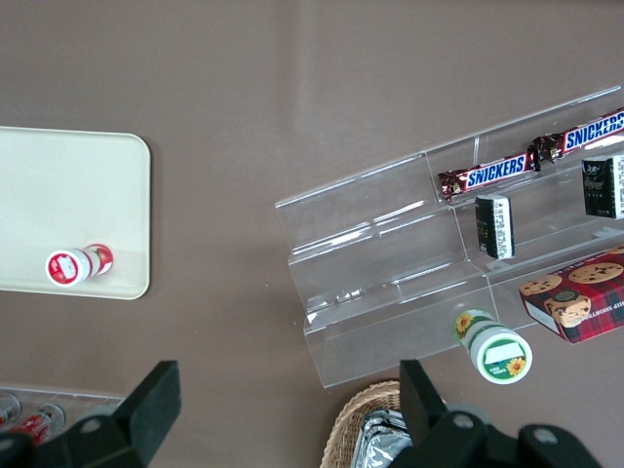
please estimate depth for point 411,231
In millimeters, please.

586 mm

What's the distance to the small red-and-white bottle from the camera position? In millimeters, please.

529 mm

